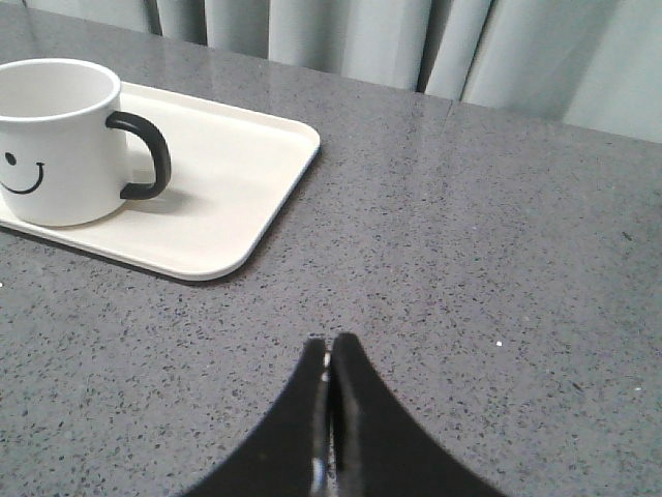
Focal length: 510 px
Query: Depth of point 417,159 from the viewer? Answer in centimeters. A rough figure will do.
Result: 47 centimetres
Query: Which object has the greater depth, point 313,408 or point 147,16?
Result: point 147,16
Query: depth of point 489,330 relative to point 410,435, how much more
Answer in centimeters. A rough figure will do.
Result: 25 centimetres
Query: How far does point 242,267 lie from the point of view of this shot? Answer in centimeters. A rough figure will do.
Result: 34 centimetres
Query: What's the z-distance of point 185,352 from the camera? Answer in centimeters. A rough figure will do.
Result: 29 centimetres
